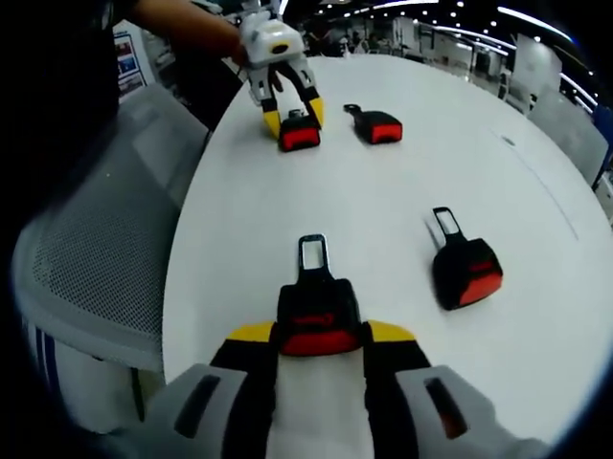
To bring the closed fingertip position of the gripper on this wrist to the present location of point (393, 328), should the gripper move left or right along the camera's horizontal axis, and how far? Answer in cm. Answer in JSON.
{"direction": "right", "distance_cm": 3.8}

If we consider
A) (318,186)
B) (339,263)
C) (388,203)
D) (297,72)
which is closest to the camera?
(339,263)

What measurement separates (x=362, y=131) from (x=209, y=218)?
0.224m

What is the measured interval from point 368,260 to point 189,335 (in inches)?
6.38

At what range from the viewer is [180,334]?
5.19 inches

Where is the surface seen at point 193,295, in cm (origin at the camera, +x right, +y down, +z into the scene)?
(-10.7, 5.4, 15.3)

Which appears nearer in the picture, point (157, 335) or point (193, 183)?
point (157, 335)

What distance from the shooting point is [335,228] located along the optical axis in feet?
0.565

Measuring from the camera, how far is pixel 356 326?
10.7cm

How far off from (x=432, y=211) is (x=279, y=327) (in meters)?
0.165

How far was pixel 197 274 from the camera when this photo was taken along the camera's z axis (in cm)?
16.4

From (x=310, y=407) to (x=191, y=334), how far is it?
111 mm

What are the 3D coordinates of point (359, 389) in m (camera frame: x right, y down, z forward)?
(0.030, 0.100, 0.099)

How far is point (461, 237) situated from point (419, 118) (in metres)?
0.273

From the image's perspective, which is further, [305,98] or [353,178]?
[305,98]

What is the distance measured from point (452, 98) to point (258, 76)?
52.1 cm

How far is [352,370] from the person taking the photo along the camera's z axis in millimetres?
108

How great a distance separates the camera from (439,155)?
216mm

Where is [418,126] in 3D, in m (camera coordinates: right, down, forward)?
(0.171, -0.177, 0.264)

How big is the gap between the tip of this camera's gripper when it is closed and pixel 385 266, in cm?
6.6

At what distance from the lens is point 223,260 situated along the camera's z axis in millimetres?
169

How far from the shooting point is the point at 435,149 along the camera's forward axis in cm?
22.4

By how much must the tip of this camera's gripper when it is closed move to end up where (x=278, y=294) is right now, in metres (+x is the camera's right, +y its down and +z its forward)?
(-0.030, -0.017, 0.020)

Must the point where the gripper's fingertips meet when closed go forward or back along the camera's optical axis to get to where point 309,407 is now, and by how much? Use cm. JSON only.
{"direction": "back", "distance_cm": 3.0}

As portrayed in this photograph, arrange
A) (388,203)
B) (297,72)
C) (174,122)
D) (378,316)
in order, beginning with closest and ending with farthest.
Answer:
(378,316) < (388,203) < (297,72) < (174,122)

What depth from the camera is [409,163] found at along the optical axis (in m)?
0.211

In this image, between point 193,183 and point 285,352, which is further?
point 193,183
